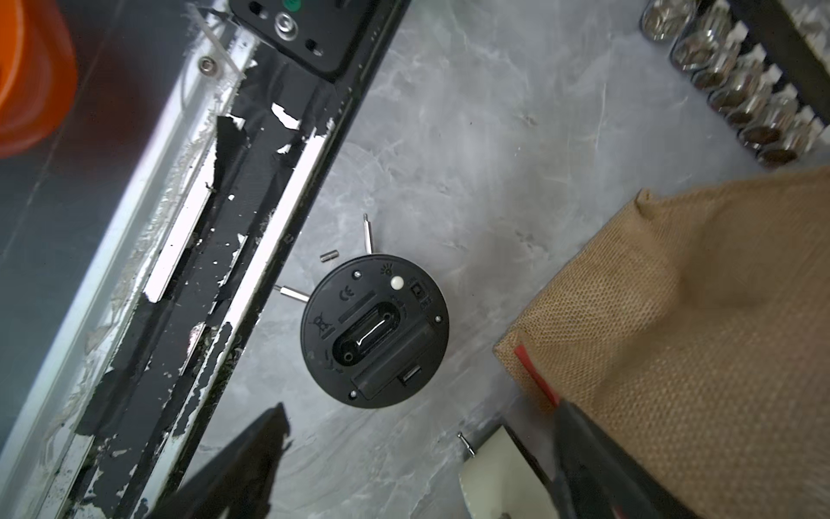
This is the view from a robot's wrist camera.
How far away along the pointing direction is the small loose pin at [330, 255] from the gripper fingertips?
Around 12.1 centimeters forward.

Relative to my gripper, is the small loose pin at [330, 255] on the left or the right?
Pretty sure it's left.

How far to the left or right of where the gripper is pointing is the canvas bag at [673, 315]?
Just about 15.3 centimeters right.

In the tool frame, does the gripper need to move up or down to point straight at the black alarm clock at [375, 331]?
It's down.

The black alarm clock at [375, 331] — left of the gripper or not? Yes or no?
yes

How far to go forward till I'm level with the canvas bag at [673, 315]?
It's 7.8 centimeters.

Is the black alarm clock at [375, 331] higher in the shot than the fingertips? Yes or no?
Yes.

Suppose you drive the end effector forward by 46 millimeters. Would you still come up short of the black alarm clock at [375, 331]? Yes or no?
yes

